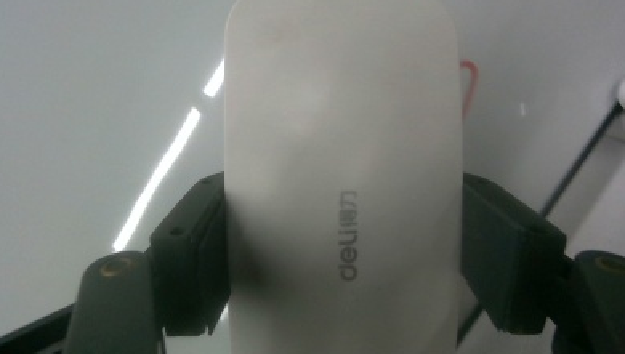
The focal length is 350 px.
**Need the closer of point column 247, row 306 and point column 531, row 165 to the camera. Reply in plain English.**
Should be point column 247, row 306.

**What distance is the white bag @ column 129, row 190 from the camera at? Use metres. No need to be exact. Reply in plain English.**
I can't tell, because I don't see any white bag.

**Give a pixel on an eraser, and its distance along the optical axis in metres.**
column 342, row 181, 0.09 m

